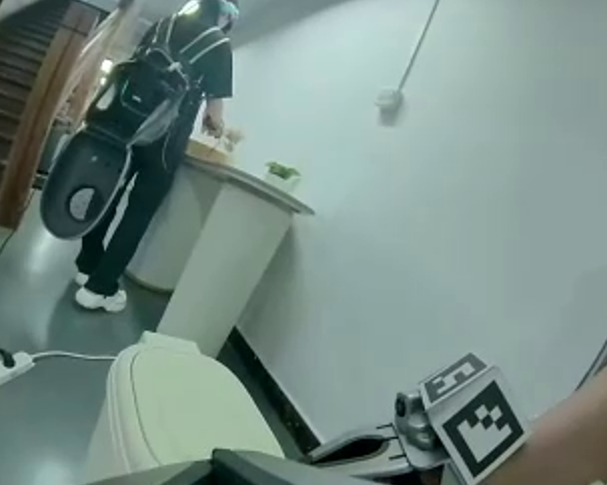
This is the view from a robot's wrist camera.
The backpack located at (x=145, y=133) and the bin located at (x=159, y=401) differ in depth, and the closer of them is the bin.
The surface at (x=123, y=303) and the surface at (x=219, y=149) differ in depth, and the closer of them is the surface at (x=123, y=303).
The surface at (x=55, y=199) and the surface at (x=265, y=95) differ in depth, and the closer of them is the surface at (x=55, y=199).
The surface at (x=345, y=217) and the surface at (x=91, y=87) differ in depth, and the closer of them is the surface at (x=345, y=217).
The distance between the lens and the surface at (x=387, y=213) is 1194mm.
